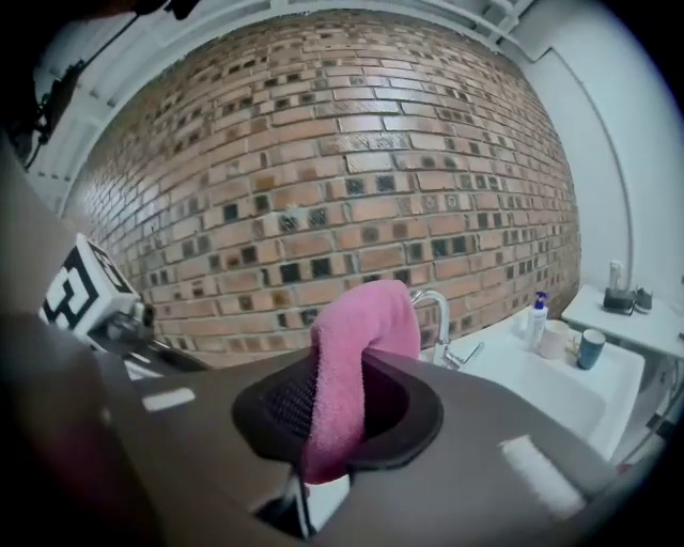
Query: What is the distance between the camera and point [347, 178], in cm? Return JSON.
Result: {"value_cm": 35.4}
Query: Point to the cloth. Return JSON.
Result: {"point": [359, 343]}
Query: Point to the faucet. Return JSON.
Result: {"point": [444, 319]}
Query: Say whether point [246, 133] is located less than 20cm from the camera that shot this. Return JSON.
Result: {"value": false}
